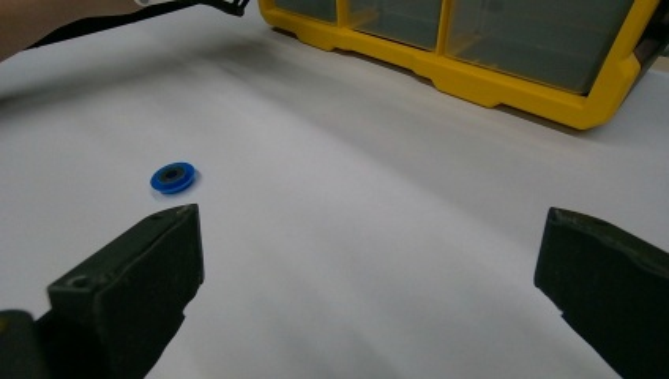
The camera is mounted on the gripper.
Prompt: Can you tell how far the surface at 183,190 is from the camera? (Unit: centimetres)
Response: 23.3 cm.

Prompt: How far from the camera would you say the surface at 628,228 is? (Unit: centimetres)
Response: 18.3 cm.

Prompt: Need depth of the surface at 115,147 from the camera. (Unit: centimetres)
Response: 27.7 cm.

